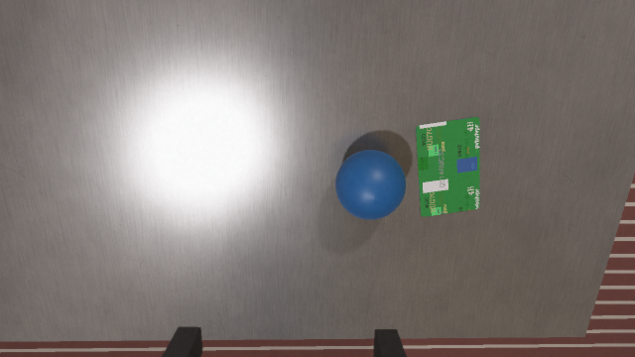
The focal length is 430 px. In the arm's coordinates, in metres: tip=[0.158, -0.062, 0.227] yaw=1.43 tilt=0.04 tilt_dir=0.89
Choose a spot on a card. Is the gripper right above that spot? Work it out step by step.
Card: at (448, 166)
Where the gripper would land: (295, 101)
Gap right in the picture ≈ 0.133 m
Gap up in the picture ≈ -0.055 m
Picture right, in the arm's axes = (cos(yaw), sin(yaw)) = (cos(1.43), sin(1.43)) = (0.140, 0.990)
Picture up, in the arm's axes = (-sin(yaw), cos(yaw)) = (-0.990, 0.140)
Move = gap right × picture right + gap up × picture up = 0.133 × (0.140, 0.990) + (-0.055) × (-0.990, 0.140) = (0.073, 0.124) m
New position = tip + move = (0.158, -0.062) + (0.073, 0.124) = (0.231, 0.062) m
Length of the move = √(0.073² + 0.124²) = 0.144 m
Lined up (within 0.02 m)? 0.144 ≥ 0.02, so no
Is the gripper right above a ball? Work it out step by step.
Ball: at (370, 184)
Where the gripper would land: (295, 101)
Gap right in the picture ≈ 0.056 m
Gap up in the picture ≈ -0.052 m
Picture right, in the arm's axes = (cos(yaw), sin(yaw)) = (cos(1.43), sin(1.43)) = (0.140, 0.990)
Picture up, in the arm's axes = (-sin(yaw), cos(yaw)) = (-0.990, 0.140)
Move = gap right × picture right + gap up × picture up = 0.056 × (0.140, 0.990) + (-0.052) × (-0.990, 0.140) = (0.059, 0.048) m
New position = tip + move = (0.158, -0.062) + (0.059, 0.048) = (0.217, -0.014) m
Length of the move = √(0.059² + 0.048²) = 0.076 m
Lined up (within 0.02 m)? 0.076 ≥ 0.02, so no
